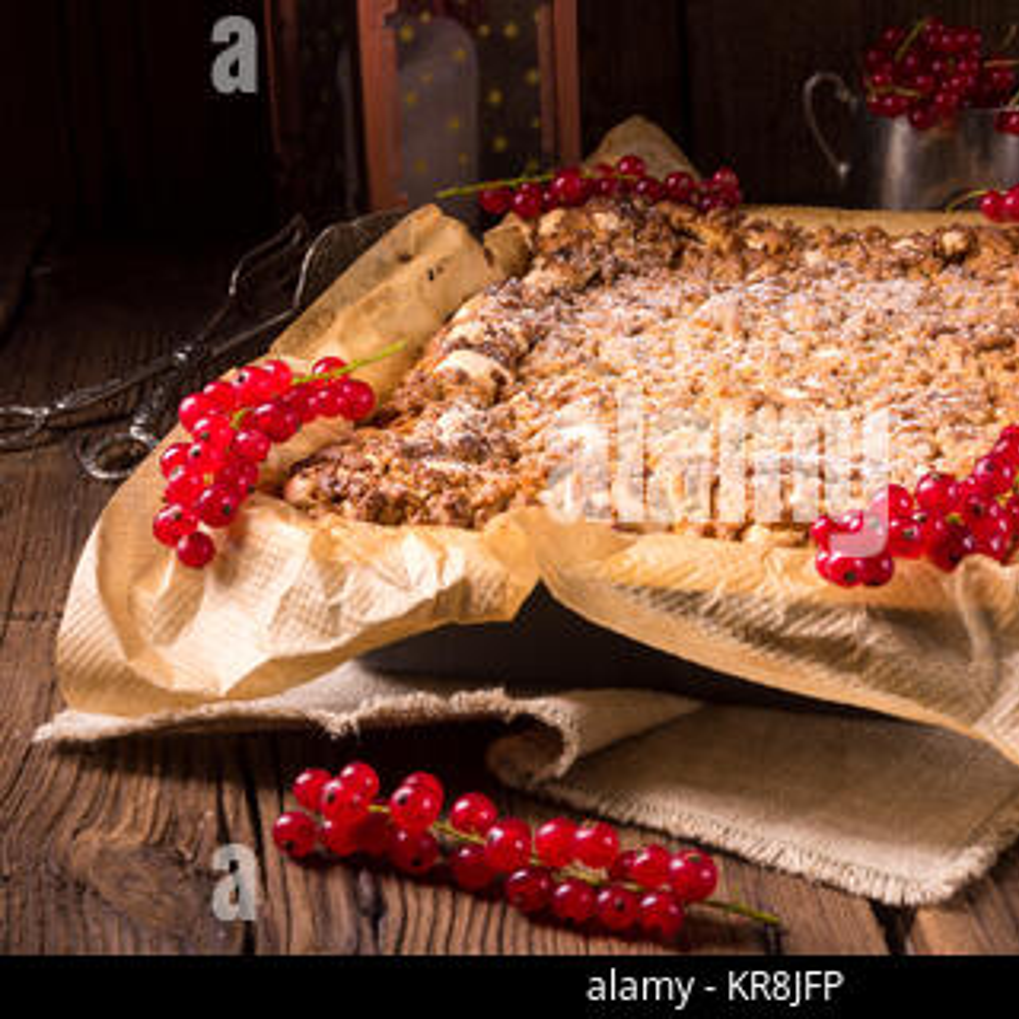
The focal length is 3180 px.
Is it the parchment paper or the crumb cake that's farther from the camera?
The crumb cake.
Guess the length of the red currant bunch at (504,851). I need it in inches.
5.4 inches.
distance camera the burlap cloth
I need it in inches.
36.5 inches.
